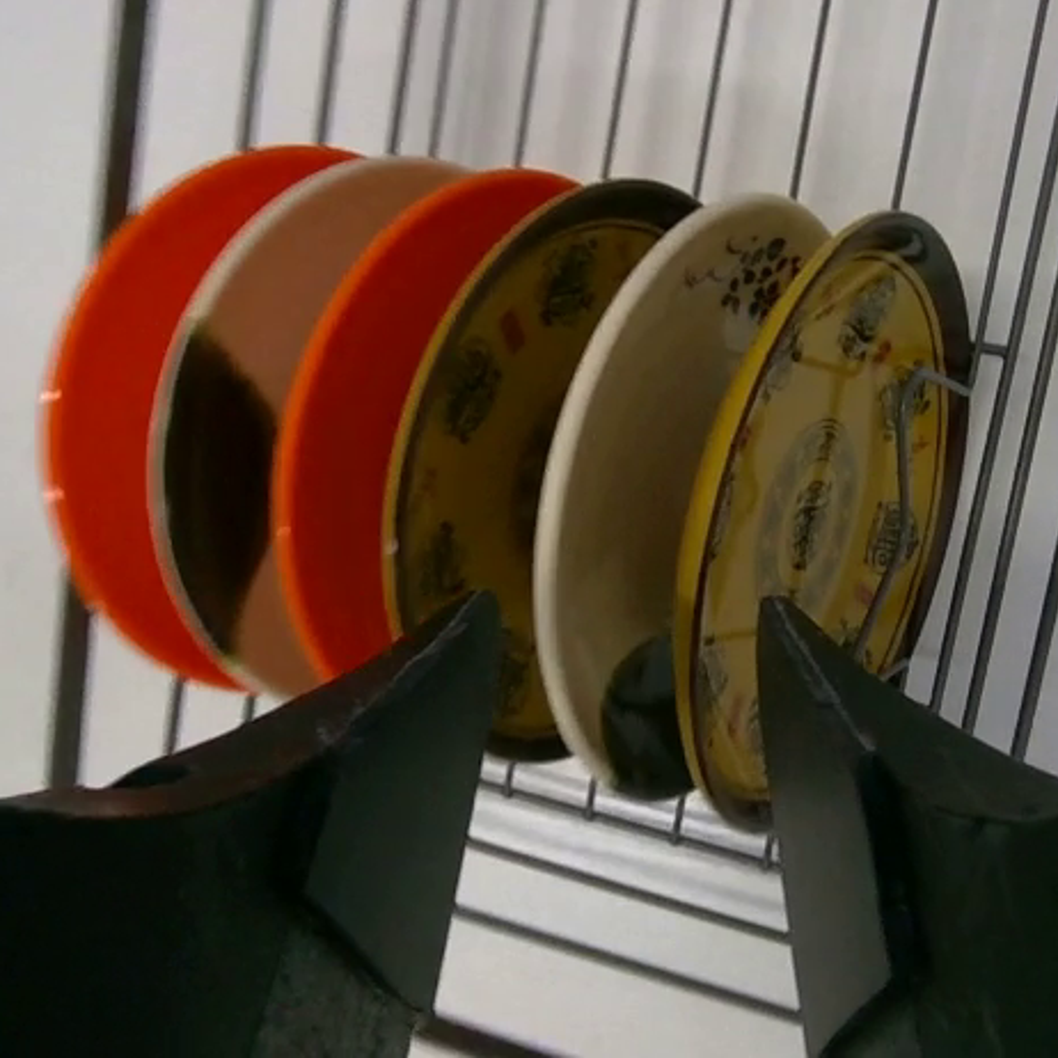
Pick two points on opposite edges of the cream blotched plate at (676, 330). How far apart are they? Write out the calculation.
Real span ≈ 12.0 cm
Edge pixels: (584, 761), (722, 203)
Span in the image = √((722 − 584)² + (761 − 203)²) = 575 px
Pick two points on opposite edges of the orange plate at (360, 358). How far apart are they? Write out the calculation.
Real span ≈ 10.6 cm
Edge pixels: (295, 623), (478, 175)
Span in the image = √((478 − 295)² + (623 − 175)²) = 484 px
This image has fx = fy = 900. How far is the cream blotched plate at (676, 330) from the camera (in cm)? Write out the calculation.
Depth = focal length × real span / span in the image = 900 × 12.0 / 575 = 18.8 cm
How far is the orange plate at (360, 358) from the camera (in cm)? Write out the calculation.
Depth = focal length × real span / span in the image = 900 × 10.6 / 484 = 19.7 cm
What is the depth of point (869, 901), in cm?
6.8
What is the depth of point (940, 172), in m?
0.279
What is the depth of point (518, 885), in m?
0.332
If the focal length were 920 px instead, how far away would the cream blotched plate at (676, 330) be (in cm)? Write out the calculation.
Depth = focal length × real span / span in the image = 920 × 12.0 / 575 = 19.2 cm
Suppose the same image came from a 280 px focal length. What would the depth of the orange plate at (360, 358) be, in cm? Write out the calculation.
Depth = focal length × real span / span in the image = 280 × 10.6 / 484 = 6.1 cm
